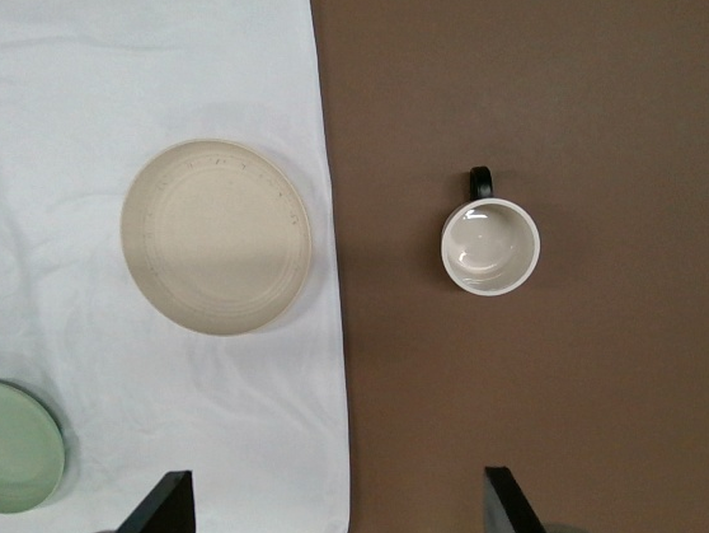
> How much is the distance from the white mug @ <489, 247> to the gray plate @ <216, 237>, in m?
About 0.317 m.
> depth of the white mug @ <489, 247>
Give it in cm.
About 55.9 cm.
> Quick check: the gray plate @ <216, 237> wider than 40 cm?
No.
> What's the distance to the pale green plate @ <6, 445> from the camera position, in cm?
About 67.3 cm.
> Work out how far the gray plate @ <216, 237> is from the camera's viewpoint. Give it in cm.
About 57.6 cm.
